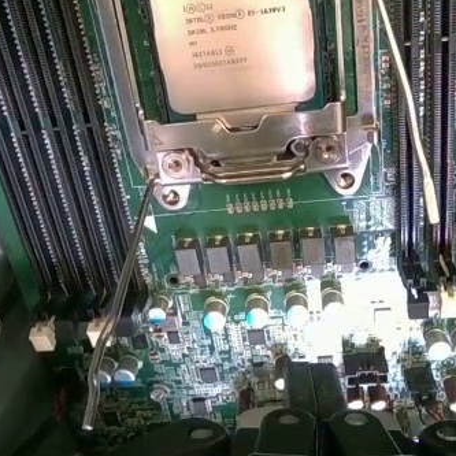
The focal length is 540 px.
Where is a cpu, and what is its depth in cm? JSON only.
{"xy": [232, 30], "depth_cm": 14.7}
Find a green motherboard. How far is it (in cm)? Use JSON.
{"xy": [284, 288], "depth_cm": 19.0}
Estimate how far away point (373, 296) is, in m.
0.19
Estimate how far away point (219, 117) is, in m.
0.16
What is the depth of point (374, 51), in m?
0.15
